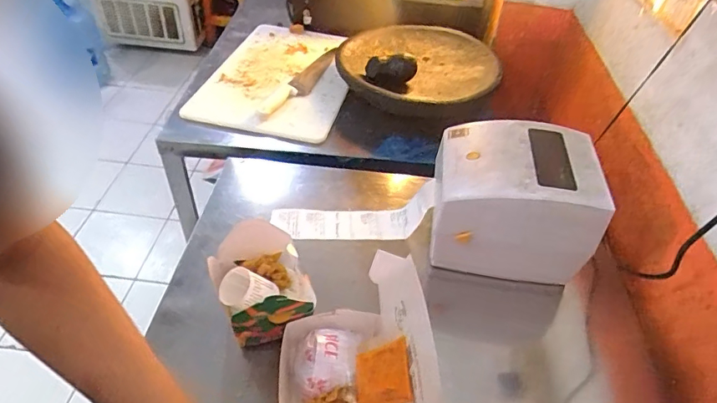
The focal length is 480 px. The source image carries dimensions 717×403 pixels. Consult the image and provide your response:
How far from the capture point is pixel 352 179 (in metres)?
0.84

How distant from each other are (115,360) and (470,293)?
0.51 meters

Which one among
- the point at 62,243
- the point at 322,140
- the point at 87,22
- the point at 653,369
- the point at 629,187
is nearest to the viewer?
the point at 62,243

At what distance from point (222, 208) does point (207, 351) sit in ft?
0.83

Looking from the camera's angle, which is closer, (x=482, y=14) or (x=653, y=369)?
(x=653, y=369)

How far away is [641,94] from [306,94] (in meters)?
0.60

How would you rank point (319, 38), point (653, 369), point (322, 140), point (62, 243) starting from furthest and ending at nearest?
point (319, 38) → point (322, 140) → point (653, 369) → point (62, 243)

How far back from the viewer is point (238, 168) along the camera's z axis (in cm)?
86.8

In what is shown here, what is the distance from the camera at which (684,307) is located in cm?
59.5

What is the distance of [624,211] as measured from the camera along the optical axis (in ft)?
2.42

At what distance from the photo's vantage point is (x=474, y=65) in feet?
3.40

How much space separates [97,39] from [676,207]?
2.64 m

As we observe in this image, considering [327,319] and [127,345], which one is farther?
[327,319]

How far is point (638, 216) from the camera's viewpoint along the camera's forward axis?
71.2cm

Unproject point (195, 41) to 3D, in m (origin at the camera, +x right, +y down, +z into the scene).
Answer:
(-0.880, -0.862, 2.594)

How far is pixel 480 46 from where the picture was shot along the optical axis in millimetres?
1038

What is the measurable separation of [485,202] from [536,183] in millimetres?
72

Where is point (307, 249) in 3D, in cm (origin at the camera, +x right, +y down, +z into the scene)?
(-7.7, 7.3, 73.6)

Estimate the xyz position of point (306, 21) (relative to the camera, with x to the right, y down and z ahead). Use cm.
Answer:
(-13.5, -46.6, 124.6)

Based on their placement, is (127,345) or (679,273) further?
(679,273)

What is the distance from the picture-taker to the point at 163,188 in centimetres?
210.5

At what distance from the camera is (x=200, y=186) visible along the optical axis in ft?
4.22

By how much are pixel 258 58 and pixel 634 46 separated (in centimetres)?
77.2
